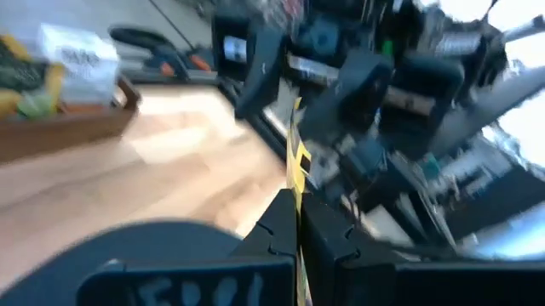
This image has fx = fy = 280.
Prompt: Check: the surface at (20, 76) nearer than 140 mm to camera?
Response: No.

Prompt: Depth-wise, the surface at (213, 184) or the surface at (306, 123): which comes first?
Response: It looks like the surface at (306, 123) is nearer.

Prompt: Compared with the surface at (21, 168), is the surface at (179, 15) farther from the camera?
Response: Yes.

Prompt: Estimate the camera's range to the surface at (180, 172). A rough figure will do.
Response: 379 mm or so.

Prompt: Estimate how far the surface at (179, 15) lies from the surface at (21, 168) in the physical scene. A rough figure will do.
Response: My estimate is 3616 mm.

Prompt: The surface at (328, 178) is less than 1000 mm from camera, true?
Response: Yes.

